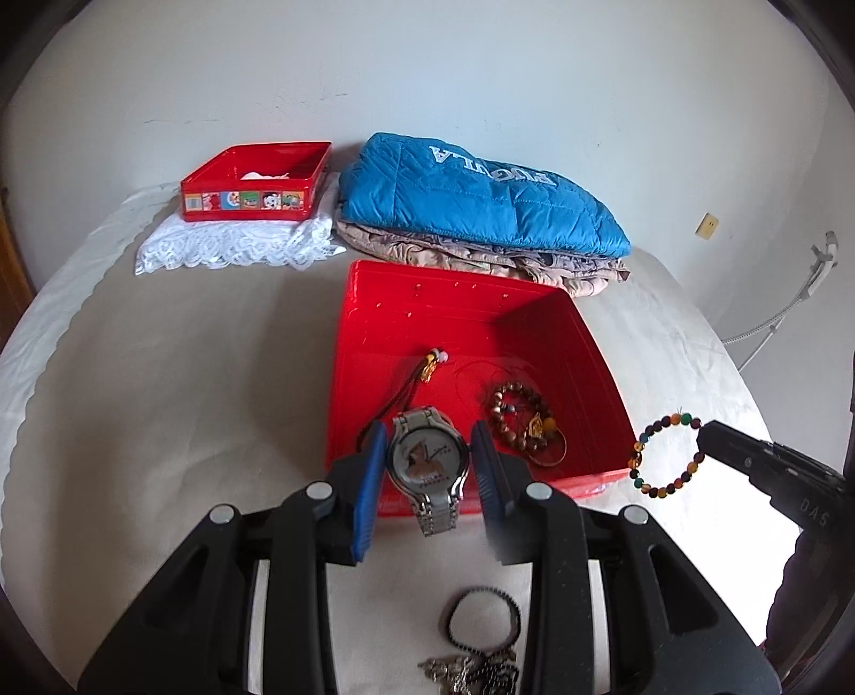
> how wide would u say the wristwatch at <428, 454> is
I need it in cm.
3.1 cm
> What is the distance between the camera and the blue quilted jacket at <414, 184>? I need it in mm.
410 mm
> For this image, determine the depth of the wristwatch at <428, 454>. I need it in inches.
4.7 in
